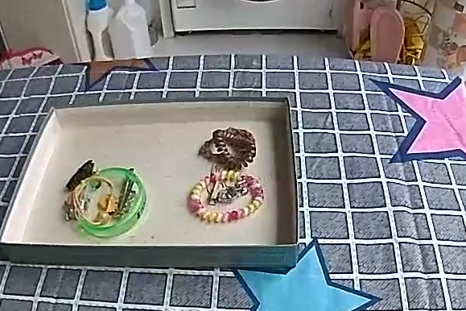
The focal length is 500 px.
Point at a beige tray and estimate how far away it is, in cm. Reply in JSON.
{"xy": [154, 140], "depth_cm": 56.5}
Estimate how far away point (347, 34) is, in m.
1.570
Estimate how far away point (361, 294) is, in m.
0.433
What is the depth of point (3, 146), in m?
0.579
